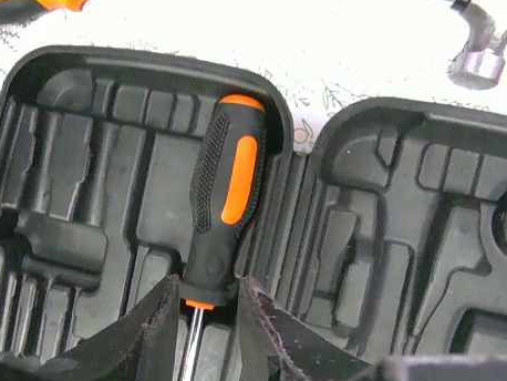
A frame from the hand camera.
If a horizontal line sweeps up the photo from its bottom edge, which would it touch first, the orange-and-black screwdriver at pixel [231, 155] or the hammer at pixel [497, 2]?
The orange-and-black screwdriver

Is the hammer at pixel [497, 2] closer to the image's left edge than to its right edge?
No

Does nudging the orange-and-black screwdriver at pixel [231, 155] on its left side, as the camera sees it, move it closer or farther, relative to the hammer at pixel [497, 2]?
Closer

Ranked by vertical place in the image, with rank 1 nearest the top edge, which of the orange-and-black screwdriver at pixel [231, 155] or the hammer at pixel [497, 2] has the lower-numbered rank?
The hammer

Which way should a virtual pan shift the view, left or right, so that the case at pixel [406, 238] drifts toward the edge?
Left

